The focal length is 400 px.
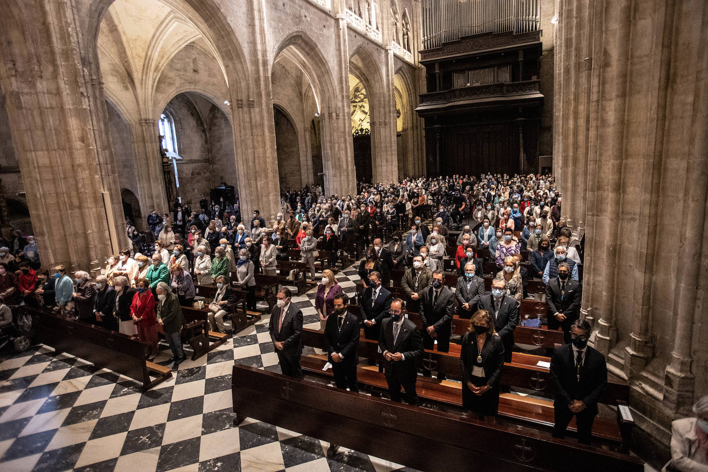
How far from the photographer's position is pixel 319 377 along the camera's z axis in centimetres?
595

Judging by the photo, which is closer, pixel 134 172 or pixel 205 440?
pixel 205 440

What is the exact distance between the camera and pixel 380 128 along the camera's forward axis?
89.0ft

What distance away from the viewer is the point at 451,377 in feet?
19.0

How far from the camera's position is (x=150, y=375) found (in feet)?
20.8

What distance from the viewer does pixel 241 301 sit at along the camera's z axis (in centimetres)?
802

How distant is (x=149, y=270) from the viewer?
767 cm

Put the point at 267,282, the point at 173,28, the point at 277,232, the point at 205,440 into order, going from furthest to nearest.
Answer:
the point at 173,28 → the point at 277,232 → the point at 267,282 → the point at 205,440

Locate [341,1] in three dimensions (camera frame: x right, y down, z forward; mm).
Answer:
(-642, -11943, 20406)

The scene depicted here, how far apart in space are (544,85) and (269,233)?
23.3 m

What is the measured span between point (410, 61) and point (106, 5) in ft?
78.9

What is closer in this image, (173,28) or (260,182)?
(260,182)

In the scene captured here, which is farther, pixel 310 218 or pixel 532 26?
pixel 532 26

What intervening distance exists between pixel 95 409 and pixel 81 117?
7.17 meters

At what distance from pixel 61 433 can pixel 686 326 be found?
7141 mm

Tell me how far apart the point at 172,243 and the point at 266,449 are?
825 centimetres

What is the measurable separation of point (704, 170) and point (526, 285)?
409cm

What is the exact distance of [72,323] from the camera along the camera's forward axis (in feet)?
22.2

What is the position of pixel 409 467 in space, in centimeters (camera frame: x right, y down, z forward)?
(56, 235, 407)

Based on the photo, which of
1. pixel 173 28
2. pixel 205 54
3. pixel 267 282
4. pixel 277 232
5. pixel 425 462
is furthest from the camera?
pixel 205 54

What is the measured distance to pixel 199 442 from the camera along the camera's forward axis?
474 centimetres

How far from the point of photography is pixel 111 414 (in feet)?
17.7

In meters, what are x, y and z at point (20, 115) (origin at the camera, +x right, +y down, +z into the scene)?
(-7.31, -2.63, 8.78)
